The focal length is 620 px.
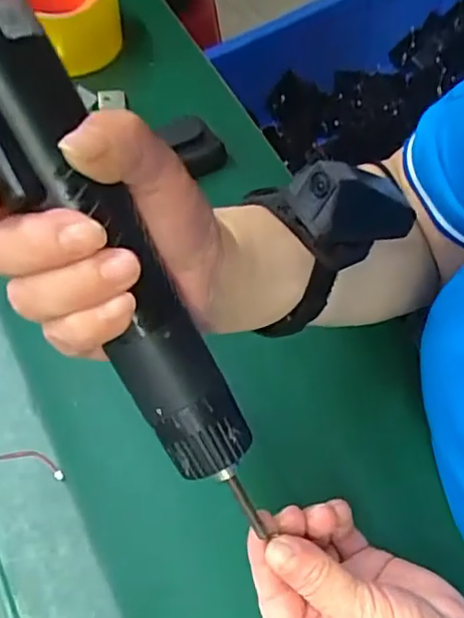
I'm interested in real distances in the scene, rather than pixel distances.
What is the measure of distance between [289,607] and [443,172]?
23.4cm

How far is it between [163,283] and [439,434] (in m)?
0.20

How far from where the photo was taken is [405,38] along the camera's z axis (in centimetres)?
110.5

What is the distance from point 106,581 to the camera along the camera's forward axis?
0.34 meters

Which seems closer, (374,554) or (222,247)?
(222,247)

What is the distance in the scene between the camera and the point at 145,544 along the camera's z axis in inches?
13.62

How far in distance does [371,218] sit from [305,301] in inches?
2.08

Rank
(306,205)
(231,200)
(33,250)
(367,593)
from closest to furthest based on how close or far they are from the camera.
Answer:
(33,250)
(367,593)
(306,205)
(231,200)

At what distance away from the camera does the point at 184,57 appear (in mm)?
598

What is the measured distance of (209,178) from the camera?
517 mm

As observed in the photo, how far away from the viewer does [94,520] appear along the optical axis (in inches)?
14.08

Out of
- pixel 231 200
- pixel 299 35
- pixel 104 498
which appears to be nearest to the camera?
pixel 104 498

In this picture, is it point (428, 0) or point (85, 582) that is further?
point (428, 0)

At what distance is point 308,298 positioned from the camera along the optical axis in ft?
1.03

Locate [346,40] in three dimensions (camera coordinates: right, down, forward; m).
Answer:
(0.184, -0.421, 1.011)

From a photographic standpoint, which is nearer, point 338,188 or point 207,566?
point 338,188

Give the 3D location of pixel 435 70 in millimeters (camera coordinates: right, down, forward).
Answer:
(337, -390, 1037)

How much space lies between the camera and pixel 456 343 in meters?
0.29

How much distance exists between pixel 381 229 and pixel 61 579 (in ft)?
0.84

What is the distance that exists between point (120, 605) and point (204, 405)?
174 millimetres

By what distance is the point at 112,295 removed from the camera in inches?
8.38

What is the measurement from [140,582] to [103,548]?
29mm

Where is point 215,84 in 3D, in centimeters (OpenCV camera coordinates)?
(-1.4, -21.2, 61.7)
